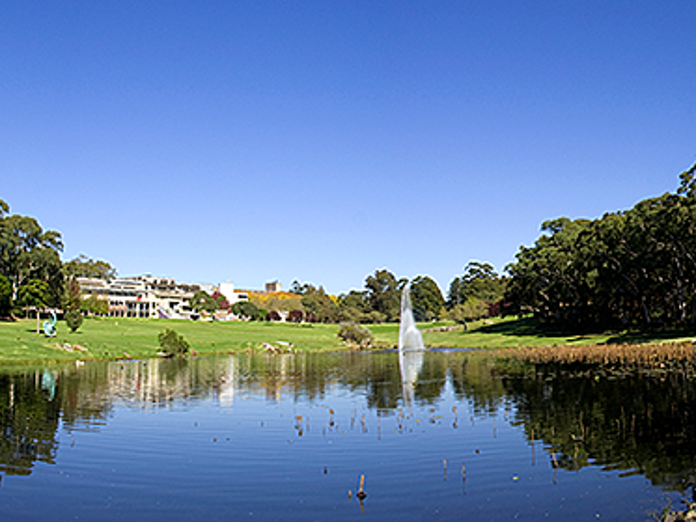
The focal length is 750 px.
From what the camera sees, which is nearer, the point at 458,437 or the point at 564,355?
the point at 458,437

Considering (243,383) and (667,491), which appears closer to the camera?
(667,491)

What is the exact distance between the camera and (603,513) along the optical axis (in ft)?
49.9

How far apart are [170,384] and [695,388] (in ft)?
86.7

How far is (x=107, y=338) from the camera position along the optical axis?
76076 millimetres

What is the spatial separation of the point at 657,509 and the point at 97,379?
35422 millimetres

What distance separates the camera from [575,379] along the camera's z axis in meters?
44.9

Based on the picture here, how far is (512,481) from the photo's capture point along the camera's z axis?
18.2 metres

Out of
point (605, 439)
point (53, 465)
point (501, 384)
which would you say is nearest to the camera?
point (53, 465)

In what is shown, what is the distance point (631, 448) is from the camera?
21.9 metres

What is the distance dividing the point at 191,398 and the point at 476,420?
1411cm

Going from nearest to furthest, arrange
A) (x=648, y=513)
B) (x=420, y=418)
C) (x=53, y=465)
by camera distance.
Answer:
(x=648, y=513) < (x=53, y=465) < (x=420, y=418)

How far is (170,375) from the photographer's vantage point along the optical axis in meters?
48.3

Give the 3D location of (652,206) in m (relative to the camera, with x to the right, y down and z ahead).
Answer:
(31.03, -5.67, 81.50)

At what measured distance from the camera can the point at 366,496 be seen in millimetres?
16509

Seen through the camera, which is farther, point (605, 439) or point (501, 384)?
point (501, 384)

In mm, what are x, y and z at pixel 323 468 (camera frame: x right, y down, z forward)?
(-661, 5445, 19709)

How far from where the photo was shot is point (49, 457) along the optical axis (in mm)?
19402

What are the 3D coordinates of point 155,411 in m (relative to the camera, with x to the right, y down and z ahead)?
(-7.94, 6.21, 30.34)

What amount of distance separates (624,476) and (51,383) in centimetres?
3159

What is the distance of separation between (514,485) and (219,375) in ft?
112

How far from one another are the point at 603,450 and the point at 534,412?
29.0 ft

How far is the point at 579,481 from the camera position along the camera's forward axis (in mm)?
18013
